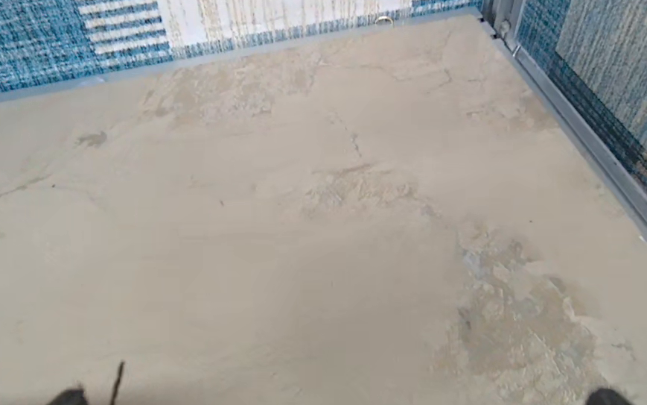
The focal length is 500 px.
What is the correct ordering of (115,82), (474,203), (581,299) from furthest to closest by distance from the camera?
(115,82), (474,203), (581,299)

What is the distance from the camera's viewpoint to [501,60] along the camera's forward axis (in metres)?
0.455

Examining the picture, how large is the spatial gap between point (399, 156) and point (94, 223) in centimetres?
22.9

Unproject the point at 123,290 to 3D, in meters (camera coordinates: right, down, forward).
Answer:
(-0.128, 0.050, 0.336)

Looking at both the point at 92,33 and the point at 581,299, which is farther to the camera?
the point at 92,33

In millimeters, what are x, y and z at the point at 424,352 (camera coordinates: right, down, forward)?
(60, 80, 305)

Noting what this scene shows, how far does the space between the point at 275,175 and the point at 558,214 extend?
209 millimetres

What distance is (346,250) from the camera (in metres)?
0.347

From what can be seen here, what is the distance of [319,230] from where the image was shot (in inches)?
14.04

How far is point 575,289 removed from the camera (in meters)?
0.323

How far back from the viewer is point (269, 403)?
293mm

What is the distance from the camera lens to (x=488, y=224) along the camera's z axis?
354 millimetres

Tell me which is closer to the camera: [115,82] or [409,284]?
[409,284]

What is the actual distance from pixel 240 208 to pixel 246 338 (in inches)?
3.66

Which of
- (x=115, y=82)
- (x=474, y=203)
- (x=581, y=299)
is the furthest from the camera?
(x=115, y=82)

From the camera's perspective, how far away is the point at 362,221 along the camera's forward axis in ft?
1.180

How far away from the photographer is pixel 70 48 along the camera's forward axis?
1.563 feet

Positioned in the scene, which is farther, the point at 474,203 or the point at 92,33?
the point at 92,33

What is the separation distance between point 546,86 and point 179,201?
37.2 centimetres

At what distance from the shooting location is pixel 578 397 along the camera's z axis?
28.7 centimetres

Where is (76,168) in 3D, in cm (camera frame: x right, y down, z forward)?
(-19.3, -2.7, 39.9)

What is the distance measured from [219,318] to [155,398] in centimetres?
5.3
